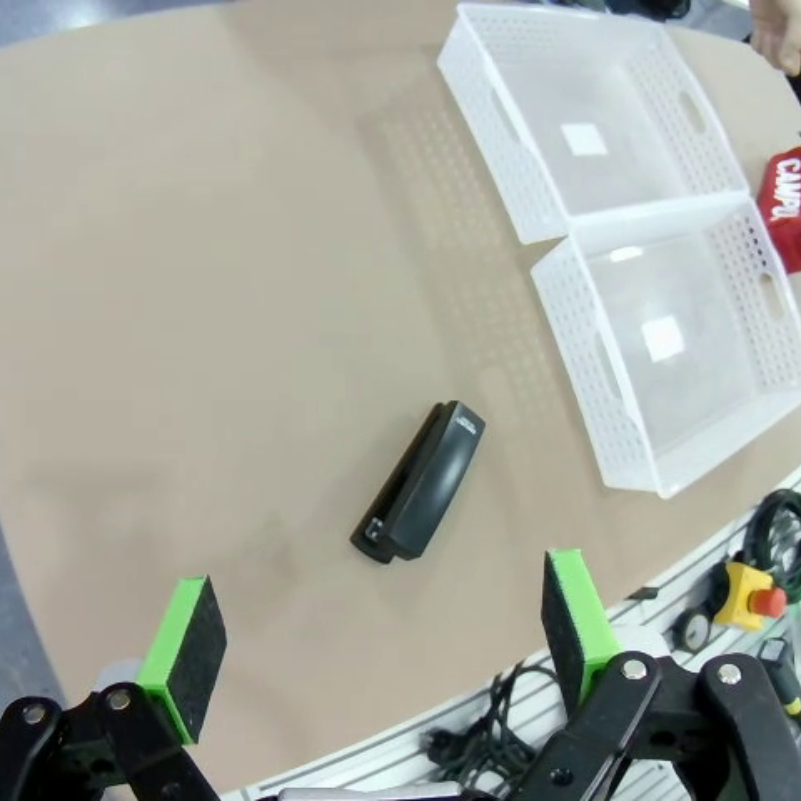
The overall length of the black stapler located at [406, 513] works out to 11.9 cm.
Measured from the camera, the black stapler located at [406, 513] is 37.0 cm away.
